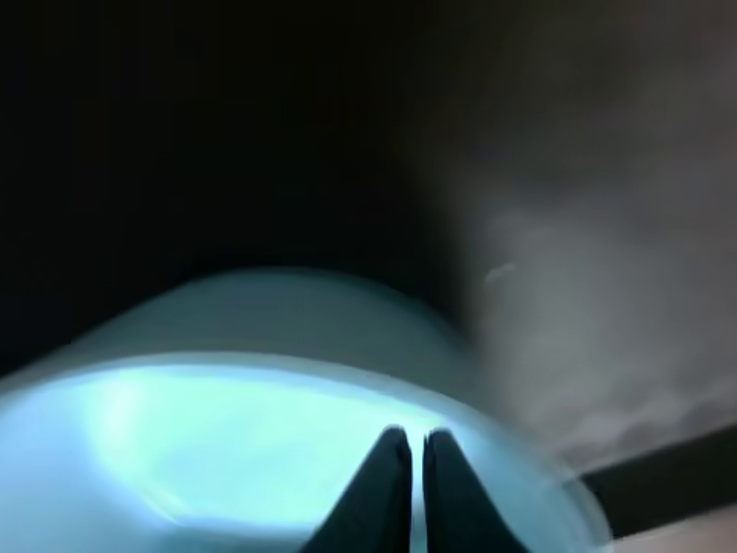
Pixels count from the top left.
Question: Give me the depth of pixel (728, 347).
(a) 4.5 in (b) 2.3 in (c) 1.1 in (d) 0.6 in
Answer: a

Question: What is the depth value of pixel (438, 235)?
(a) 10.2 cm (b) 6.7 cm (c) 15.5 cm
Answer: a

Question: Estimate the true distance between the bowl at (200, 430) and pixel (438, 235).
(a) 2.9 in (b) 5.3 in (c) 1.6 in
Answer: a

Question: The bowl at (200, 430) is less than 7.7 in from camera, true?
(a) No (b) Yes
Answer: b

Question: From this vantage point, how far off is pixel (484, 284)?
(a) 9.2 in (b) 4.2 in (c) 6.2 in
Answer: b

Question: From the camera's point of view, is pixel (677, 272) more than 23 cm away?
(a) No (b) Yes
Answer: a

